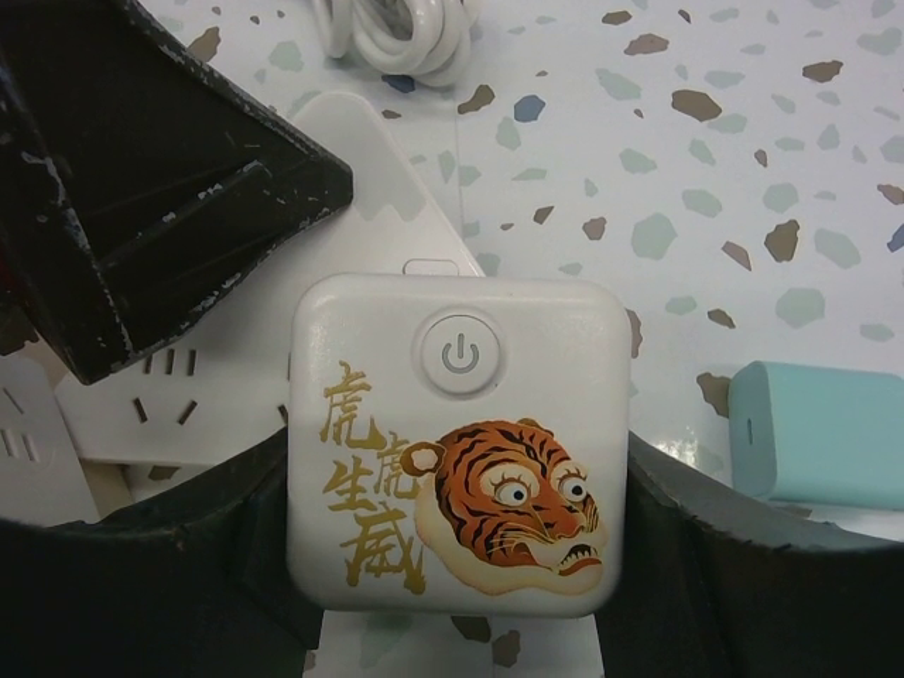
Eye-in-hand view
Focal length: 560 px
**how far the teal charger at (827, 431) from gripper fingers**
0.107 meters

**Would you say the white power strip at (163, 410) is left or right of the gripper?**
Left

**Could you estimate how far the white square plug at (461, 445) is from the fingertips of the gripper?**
0.059 meters

